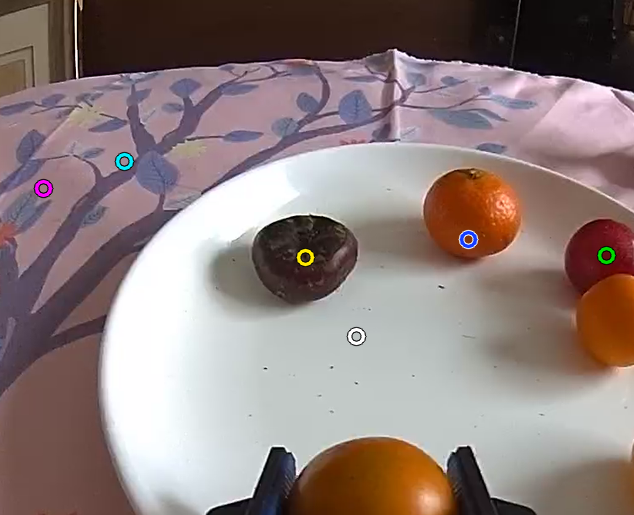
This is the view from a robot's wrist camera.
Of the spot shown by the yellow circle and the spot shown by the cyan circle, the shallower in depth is the spot shown by the yellow circle.
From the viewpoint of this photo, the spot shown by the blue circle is 0.22 m away.
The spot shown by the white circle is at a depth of 0.20 m.
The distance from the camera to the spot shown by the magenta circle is 0.30 m.
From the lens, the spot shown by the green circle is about 0.20 m away.
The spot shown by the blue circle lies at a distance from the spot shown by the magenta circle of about 0.26 m.
